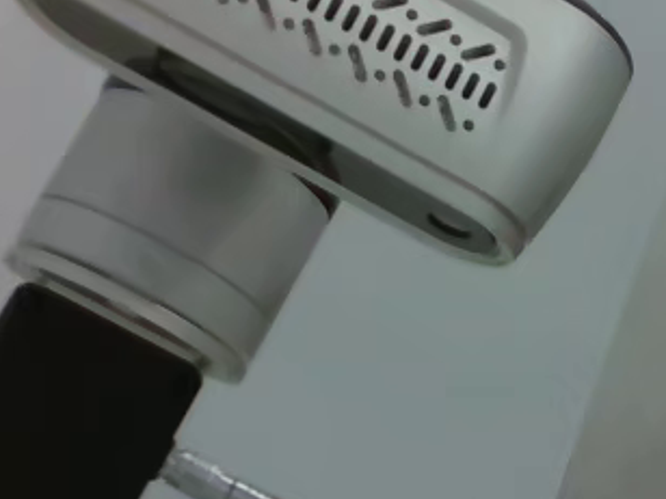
The scene depth at the point at 558,370 is 926 millimeters.
The actual distance between the point at 504,448 and the point at 632,173 is close to 215 millimeters.
The point at 621,243 and the point at 360,448 are 237 millimeters apart.
The actual distance between the point at 288,459 and the point at 558,370 is close to 203 millimeters.
The estimated depth of the point at 288,459 from the camera is 933 millimeters.
From where the picture was taken, the point at 632,173 is about 925 millimeters away.
